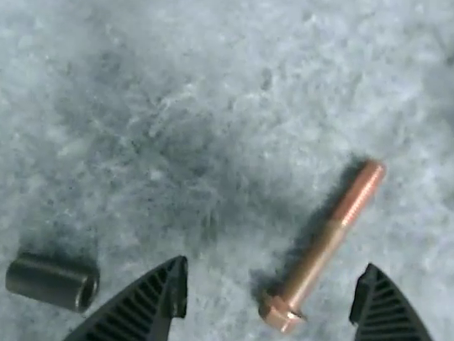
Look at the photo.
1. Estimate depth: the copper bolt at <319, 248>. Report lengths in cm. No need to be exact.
It's about 15 cm away.
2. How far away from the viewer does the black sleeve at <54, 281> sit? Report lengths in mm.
Approximately 153 mm.
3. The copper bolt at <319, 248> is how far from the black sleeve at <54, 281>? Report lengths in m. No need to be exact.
About 0.11 m, straight-line.
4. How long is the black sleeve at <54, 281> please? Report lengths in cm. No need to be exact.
Approximately 4 cm.
